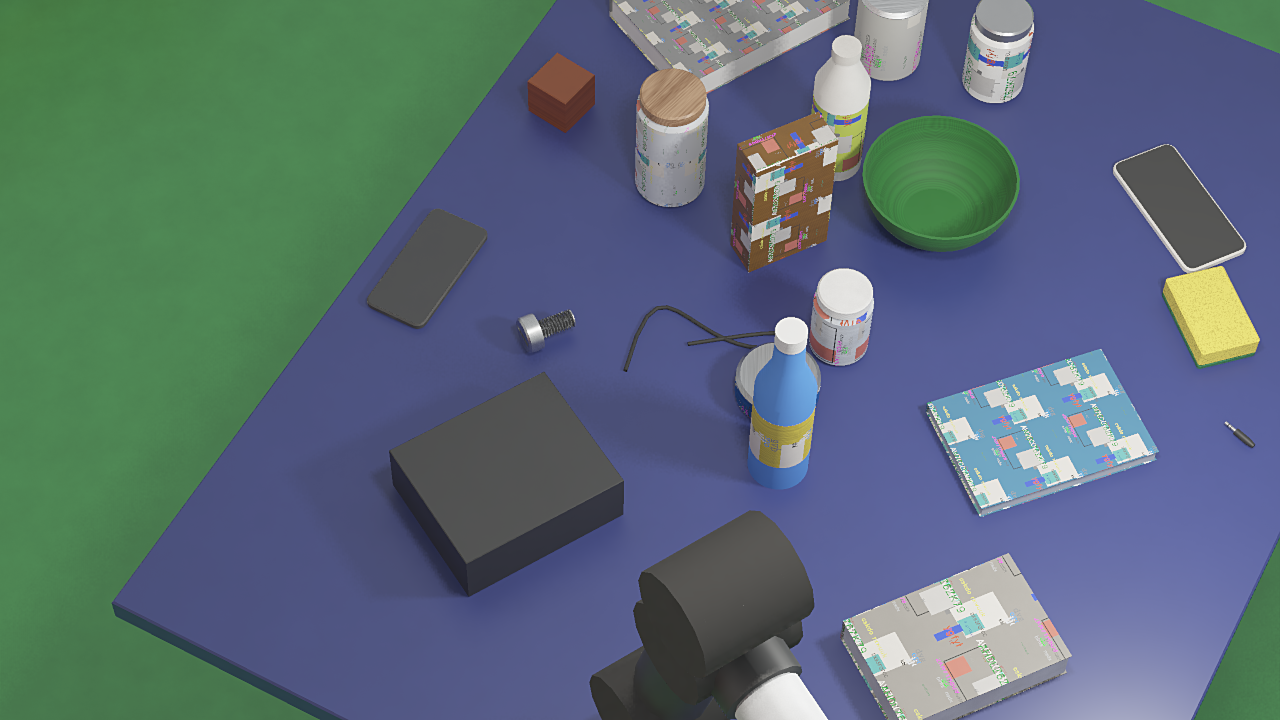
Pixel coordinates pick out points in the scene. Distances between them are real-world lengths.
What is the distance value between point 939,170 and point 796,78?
7.86 inches

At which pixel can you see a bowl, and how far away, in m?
[940, 182], 2.917 m

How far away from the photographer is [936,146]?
2.911 metres

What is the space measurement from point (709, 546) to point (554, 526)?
1.661 ft

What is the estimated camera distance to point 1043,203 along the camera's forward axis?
2911mm

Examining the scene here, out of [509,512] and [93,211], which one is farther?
[93,211]

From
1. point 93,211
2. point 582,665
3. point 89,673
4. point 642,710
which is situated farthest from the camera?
point 93,211

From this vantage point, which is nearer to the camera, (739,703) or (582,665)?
(739,703)

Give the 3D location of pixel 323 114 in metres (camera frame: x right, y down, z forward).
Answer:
(-0.449, -0.348, 3.913)

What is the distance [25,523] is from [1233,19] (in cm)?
187.0

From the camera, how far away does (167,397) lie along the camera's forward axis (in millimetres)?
3641

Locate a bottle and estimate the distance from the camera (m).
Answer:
(783, 411), 2.593 m

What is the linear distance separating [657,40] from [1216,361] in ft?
2.267

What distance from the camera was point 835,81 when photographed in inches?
110.49

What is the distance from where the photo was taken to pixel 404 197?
3.832m

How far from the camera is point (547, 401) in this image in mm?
2685

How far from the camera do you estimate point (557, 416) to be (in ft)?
8.779

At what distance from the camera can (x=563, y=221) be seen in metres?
2.889

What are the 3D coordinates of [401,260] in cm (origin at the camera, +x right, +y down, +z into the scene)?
(-24.6, -10.3, 284.8)
